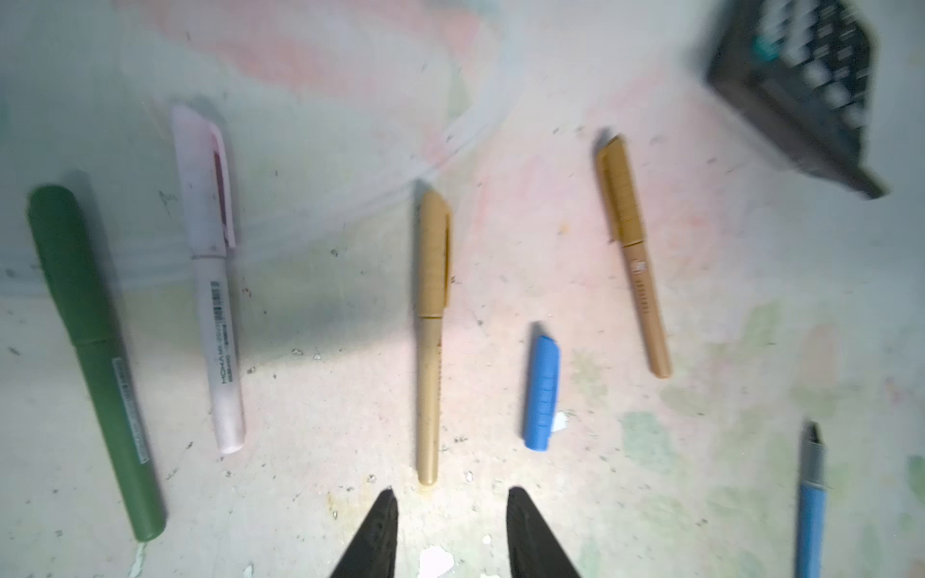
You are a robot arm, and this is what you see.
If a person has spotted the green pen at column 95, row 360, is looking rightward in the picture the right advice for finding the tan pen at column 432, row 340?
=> Yes
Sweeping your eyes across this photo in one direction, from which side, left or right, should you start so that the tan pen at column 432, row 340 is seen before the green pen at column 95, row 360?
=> Right
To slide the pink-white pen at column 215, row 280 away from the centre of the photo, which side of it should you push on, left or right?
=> Right
